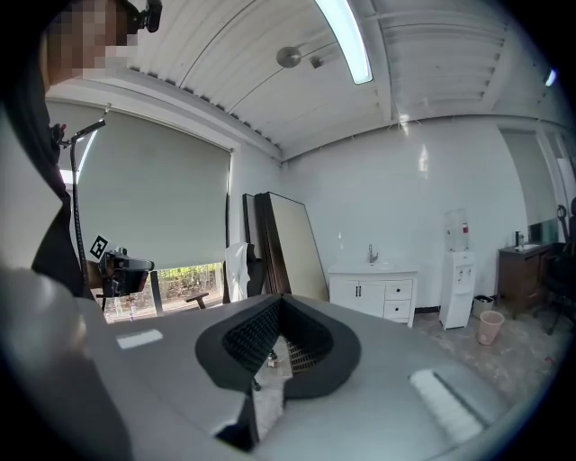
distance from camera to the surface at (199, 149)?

Approximately 4.8 feet.

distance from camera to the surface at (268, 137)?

Approximately 6.9 feet.

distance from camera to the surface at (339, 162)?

Approximately 6.7 feet.

